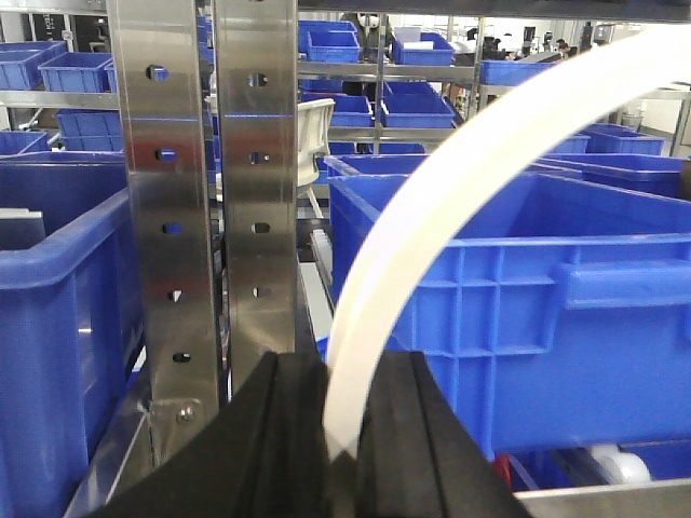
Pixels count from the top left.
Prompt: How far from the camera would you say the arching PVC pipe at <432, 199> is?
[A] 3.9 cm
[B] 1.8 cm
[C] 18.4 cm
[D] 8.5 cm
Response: D

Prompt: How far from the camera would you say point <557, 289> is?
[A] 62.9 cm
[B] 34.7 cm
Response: B

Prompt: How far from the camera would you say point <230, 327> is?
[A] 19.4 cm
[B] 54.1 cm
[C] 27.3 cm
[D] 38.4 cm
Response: D

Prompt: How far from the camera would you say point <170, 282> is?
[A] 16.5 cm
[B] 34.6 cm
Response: B

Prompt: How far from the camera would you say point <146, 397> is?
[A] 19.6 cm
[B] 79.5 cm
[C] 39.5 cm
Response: C

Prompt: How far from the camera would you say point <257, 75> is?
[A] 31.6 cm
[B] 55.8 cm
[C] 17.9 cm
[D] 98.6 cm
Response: A

